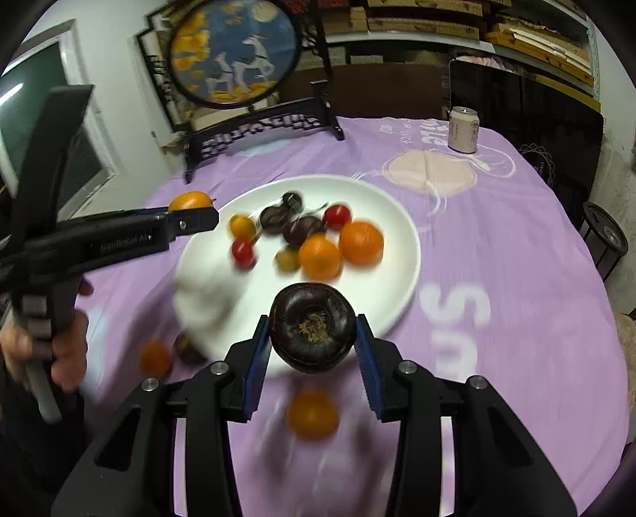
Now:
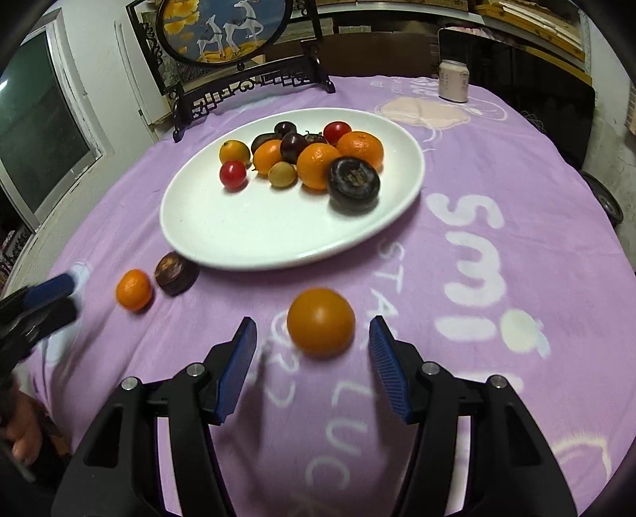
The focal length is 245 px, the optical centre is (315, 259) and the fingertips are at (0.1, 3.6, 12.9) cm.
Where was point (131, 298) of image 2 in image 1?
[153, 368]
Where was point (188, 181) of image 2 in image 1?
[199, 252]
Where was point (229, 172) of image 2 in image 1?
[238, 252]
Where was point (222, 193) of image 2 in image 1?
[232, 270]
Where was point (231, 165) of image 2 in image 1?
[240, 245]
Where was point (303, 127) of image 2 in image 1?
[309, 196]
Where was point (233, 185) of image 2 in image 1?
[242, 266]
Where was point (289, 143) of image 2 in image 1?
[291, 233]
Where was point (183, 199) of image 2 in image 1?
[195, 272]
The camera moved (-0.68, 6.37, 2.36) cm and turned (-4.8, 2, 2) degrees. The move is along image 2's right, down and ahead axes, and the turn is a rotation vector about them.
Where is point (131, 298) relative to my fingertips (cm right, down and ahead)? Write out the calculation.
In image 1: (153, 368)
Lens distortion: too large to triangulate
Depth by eye ≈ 15.9 cm
Right of the camera ≈ -15.2 cm
Down from the camera ≈ 3.3 cm
From the fingertips = (right, down, depth) - fingertips = (-15.2, 3.3, 15.9) - (0.1, 3.6, 12.9) = (-15.3, -0.3, 3.0) cm
Between the fingers? no
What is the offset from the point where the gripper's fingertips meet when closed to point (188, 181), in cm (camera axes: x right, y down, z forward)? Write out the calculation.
In image 1: (199, 252)
Lens distortion: too large to triangulate
Depth by eye ≈ 24.0 cm
Right of the camera ≈ -14.4 cm
Down from the camera ≈ -8.8 cm
From the fingertips = (right, down, depth) - fingertips = (-14.4, -8.8, 24.0) - (0.1, 3.6, 12.9) = (-14.5, -12.4, 11.1) cm
Between the fingers? no
